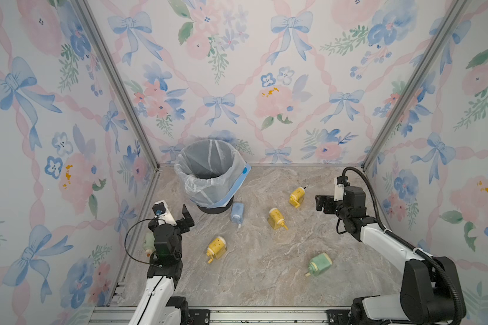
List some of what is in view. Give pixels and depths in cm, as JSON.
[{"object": "yellow pencil sharpener", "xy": [217, 249], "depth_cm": 84.8}, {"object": "clear trash bag blue band", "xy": [214, 170], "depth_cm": 103.1}, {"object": "yellow pencil sharpener", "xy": [275, 219], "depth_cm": 93.2}, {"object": "black trash bin", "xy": [211, 211], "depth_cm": 103.4}, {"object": "blue pencil sharpener", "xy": [237, 209], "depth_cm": 95.9}]
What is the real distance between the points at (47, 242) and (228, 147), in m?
0.65
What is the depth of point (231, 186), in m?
0.89
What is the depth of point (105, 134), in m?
0.84
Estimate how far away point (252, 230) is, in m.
0.98
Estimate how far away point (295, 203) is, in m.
1.00
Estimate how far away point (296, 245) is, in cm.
94.0
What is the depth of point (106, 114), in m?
0.85
